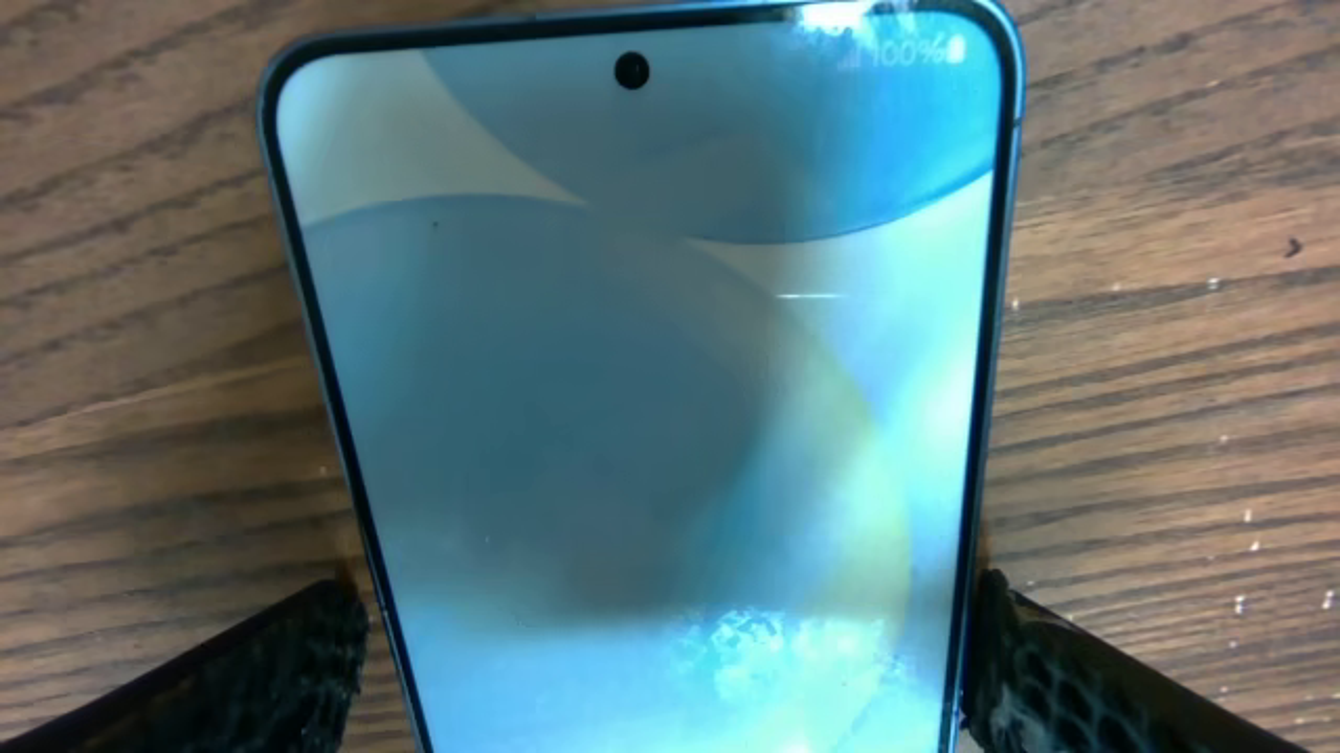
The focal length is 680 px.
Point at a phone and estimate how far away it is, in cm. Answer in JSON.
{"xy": [643, 216], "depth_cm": 7.2}
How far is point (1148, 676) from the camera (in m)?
0.068
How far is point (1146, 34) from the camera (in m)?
0.073
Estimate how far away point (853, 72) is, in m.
0.067
